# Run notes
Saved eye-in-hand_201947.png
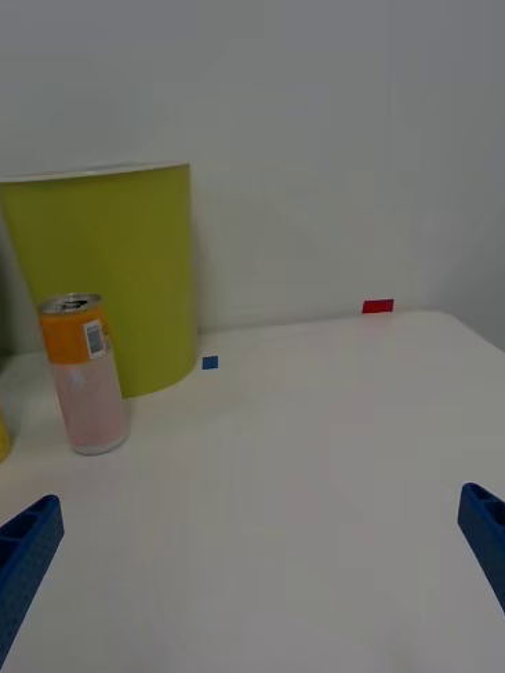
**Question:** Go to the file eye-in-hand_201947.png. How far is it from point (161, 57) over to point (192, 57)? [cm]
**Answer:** 3.5

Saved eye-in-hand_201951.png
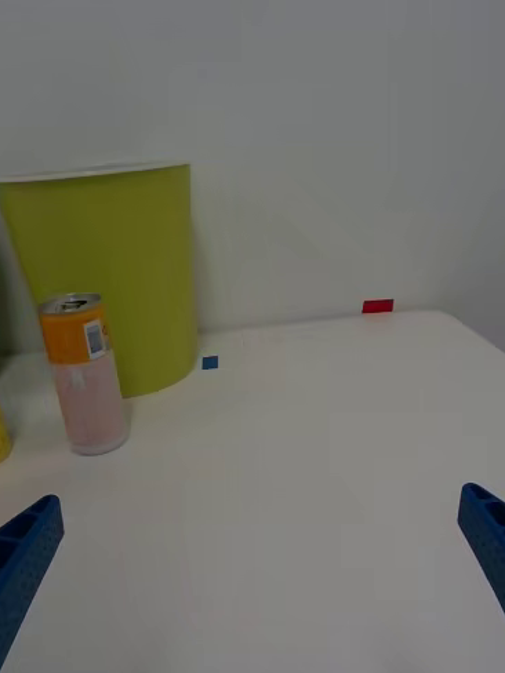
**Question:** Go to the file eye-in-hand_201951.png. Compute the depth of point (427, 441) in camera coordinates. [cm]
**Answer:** 45.4

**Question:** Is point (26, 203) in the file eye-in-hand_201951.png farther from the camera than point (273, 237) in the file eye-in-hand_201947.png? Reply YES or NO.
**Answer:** NO.

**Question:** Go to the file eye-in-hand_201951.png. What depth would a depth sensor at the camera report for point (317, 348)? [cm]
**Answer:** 66.5

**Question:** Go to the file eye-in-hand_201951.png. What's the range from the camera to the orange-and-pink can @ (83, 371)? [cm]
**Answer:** 44.2

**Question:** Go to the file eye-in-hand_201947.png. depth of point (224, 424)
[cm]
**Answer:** 50.7

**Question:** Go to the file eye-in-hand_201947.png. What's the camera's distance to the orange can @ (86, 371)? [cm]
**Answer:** 44.3

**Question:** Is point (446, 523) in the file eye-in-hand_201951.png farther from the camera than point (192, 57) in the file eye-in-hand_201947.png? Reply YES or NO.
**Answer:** NO.

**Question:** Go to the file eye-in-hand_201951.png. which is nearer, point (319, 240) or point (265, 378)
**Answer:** point (265, 378)

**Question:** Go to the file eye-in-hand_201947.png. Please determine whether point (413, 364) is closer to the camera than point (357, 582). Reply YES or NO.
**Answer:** NO.

